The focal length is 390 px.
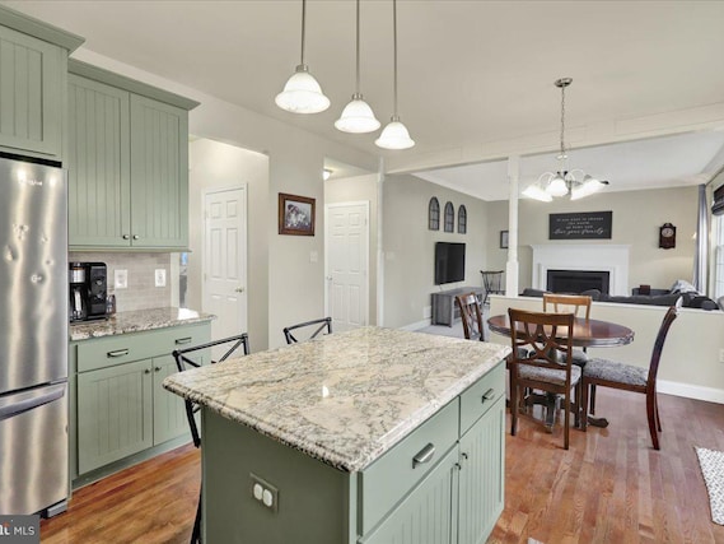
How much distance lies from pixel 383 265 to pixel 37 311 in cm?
433

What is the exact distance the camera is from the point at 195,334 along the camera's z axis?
2.54 m

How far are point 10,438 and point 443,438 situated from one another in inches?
73.1

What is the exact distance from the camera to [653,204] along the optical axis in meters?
7.72

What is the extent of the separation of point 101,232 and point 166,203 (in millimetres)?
453

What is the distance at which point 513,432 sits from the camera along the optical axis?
9.20 feet

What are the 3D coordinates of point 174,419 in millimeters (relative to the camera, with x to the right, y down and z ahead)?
(-1196, 943, 2483)

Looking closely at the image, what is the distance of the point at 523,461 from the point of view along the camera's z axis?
2.46m

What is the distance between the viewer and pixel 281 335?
3.97 metres

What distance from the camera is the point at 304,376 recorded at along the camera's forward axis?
4.42 ft

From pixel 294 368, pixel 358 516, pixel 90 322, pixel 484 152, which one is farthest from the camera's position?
pixel 484 152

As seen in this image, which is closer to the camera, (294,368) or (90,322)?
(294,368)

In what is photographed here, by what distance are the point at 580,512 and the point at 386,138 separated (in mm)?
2118

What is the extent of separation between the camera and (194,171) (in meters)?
4.81

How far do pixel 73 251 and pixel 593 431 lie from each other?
3679 mm

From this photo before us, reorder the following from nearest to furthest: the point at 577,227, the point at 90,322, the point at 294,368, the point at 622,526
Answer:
the point at 294,368 < the point at 622,526 < the point at 90,322 < the point at 577,227

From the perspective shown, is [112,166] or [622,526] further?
[112,166]

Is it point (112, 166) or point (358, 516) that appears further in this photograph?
point (112, 166)

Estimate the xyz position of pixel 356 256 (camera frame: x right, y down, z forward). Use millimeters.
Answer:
(-77, -230, 5824)

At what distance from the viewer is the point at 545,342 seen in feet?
8.61

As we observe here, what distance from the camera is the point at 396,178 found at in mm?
5902

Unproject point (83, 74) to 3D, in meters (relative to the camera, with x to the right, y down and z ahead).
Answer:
(-1.57, -1.11, 2.18)

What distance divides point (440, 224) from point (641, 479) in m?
5.51
